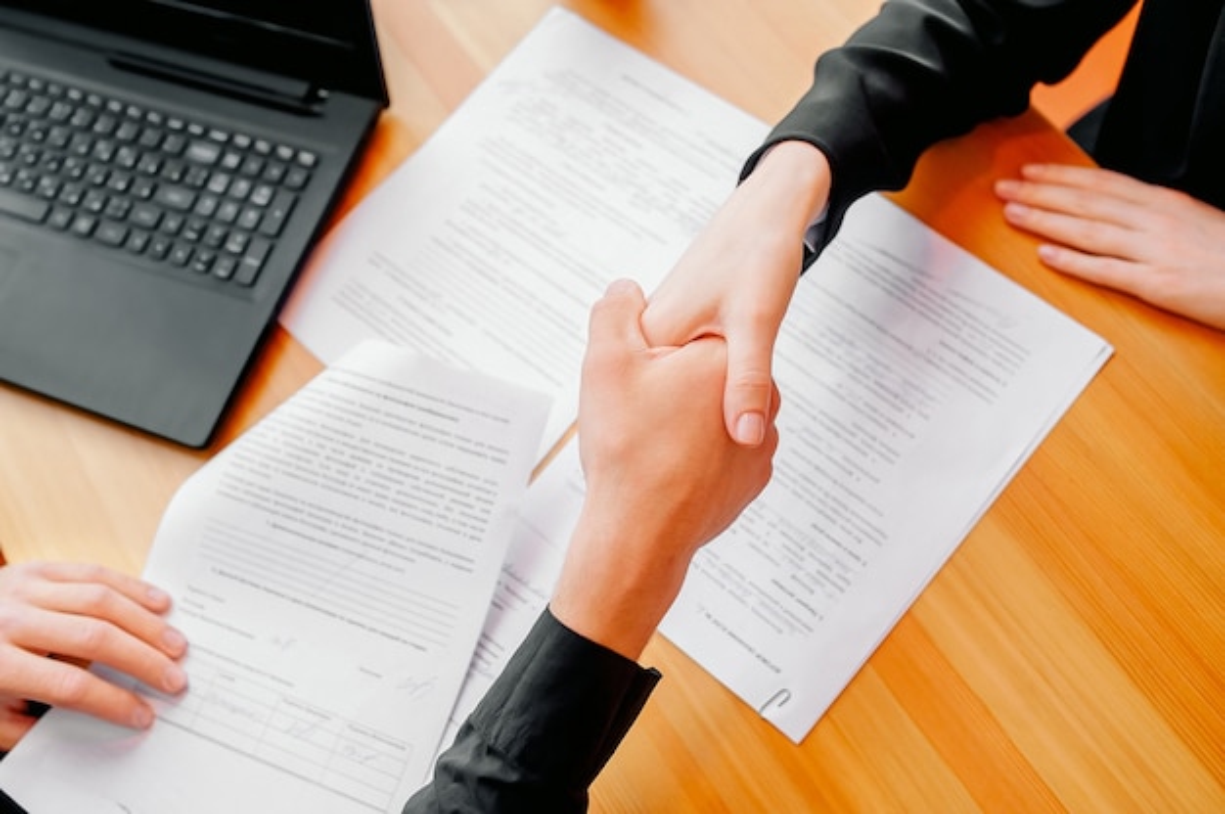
### The white document near [873, 458] — real length?
0.275 metres.

### What's the depth to the white document near [873, 458]?
0.732 metres.

